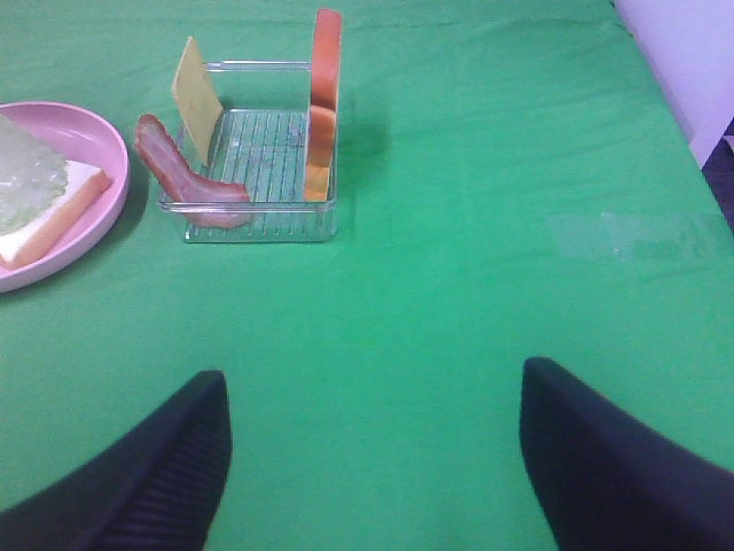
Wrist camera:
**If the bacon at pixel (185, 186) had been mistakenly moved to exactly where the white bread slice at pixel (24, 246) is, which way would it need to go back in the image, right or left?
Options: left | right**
right

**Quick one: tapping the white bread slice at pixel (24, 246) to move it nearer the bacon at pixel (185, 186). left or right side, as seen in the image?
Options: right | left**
left

